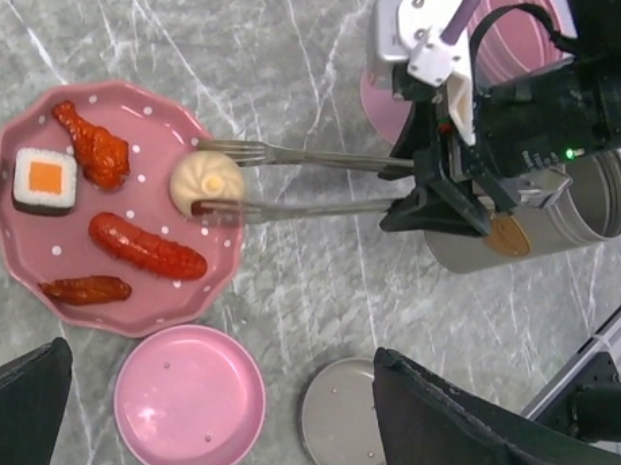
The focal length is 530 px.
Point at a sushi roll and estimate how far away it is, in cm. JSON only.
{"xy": [46, 175], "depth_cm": 36.2}
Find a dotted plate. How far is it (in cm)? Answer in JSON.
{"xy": [43, 250], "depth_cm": 37.6}
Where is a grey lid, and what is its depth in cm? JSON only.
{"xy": [338, 411], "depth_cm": 47.4}
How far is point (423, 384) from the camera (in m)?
0.11
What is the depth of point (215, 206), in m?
0.40
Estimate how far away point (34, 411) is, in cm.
12.4
